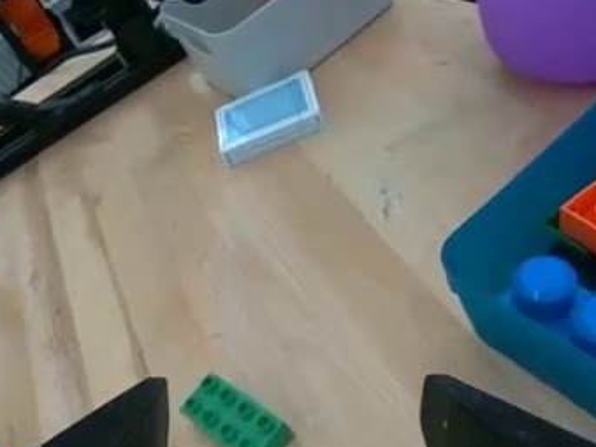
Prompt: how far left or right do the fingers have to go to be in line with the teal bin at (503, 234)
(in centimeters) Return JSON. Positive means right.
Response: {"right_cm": 12.9}

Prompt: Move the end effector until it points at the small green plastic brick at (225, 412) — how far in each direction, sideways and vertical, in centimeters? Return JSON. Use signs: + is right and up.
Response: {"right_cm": -1.9, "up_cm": -12.3}

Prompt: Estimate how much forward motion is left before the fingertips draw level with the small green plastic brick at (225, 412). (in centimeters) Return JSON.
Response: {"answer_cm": 19.4}

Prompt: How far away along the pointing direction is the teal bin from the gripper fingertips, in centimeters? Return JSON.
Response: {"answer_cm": 19.6}

